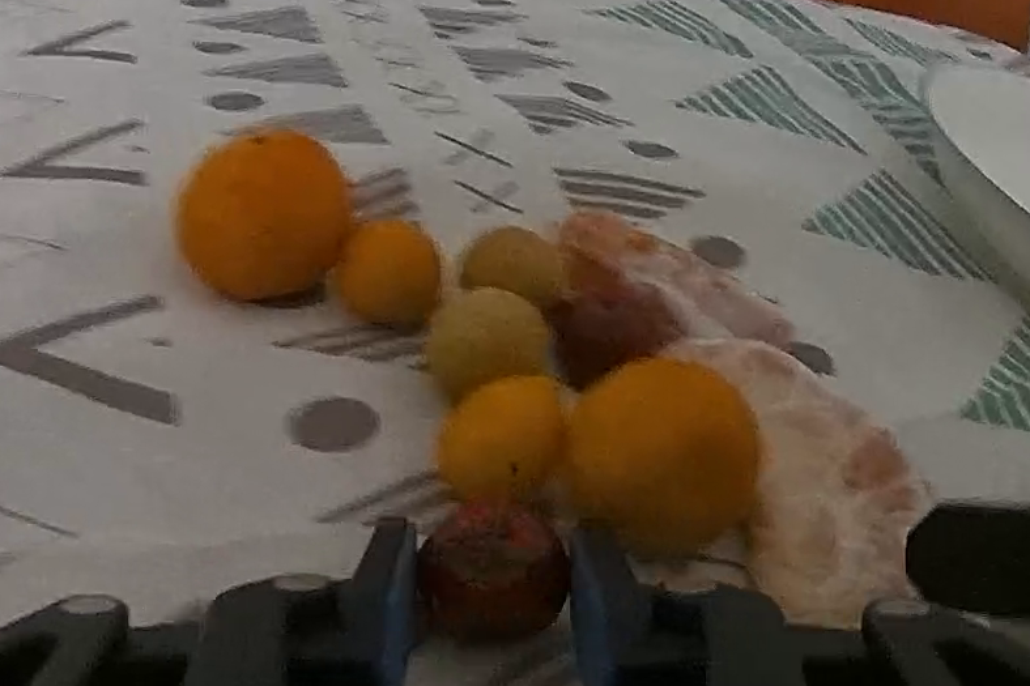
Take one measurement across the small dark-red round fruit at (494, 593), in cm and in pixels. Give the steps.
Real span ≈ 2.1 cm
Edges: (494, 508), (494, 643)
Apparent span = 643 − 508 = 135 px
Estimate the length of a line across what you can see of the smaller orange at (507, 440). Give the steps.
Real span ≈ 2.4 cm
Edges: (438, 435), (565, 445)
Apparent span = √((565 − 438)² + (445 − 435)²) = 127 px
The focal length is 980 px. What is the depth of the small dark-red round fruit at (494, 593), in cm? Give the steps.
Depth = focal length × real span / apparent span = 980 × 2.1 / 135 = 15.2 cm
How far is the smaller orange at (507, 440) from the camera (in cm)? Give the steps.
Depth = focal length × real span / apparent span = 980 × 2.4 / 127 = 18.5 cm
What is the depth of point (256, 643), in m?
0.09
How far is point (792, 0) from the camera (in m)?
0.54
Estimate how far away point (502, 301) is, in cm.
20.6
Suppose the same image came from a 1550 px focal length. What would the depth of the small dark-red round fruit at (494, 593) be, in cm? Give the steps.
Depth = focal length × real span / apparent span = 1550 × 2.1 / 135 = 24.1 cm
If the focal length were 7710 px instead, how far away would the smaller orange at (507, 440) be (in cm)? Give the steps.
Depth = focal length × real span / apparent span = 7710 × 2.4 / 127 = 145.7 cm
